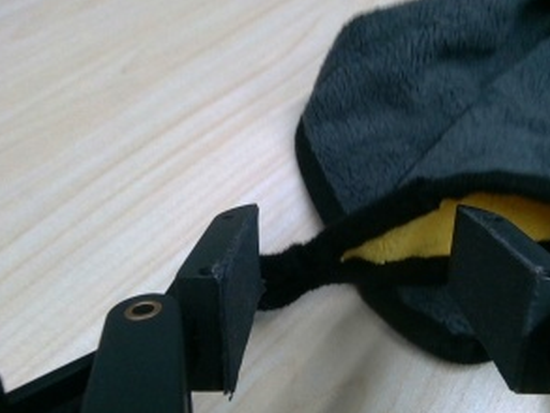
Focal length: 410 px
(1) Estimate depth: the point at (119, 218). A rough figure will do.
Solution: Roughly 170 mm.
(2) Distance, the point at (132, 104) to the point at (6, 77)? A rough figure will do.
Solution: Roughly 72 mm.
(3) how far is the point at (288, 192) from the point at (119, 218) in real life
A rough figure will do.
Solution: Roughly 68 mm.
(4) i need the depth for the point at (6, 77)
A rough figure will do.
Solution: Roughly 226 mm.
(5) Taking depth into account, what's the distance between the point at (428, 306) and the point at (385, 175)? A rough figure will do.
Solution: Roughly 54 mm.
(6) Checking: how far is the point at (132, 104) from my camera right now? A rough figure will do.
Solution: Roughly 209 mm.
